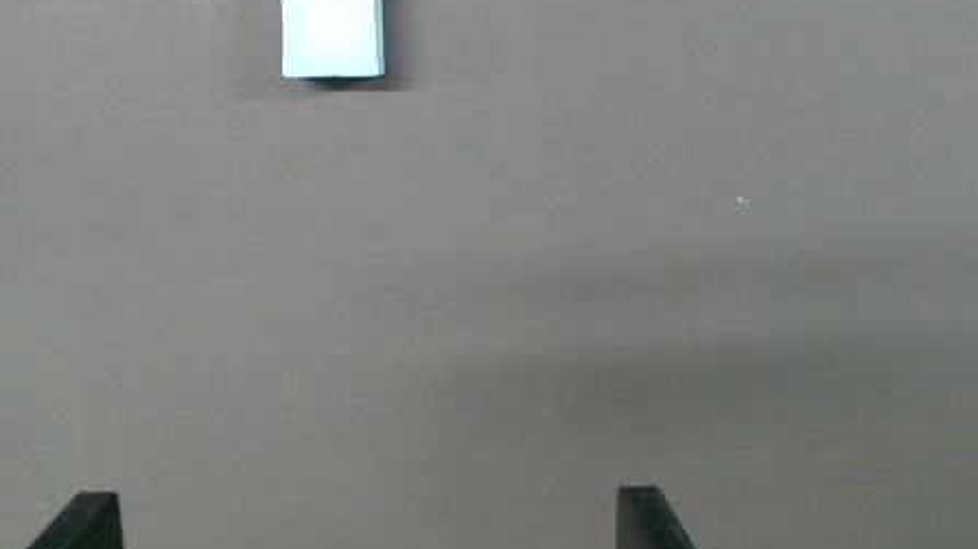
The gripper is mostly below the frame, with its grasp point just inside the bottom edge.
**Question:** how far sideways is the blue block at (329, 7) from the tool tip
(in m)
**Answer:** Roughly 0.049 m to the left.

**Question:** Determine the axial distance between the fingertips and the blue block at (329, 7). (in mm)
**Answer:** 358 mm more.

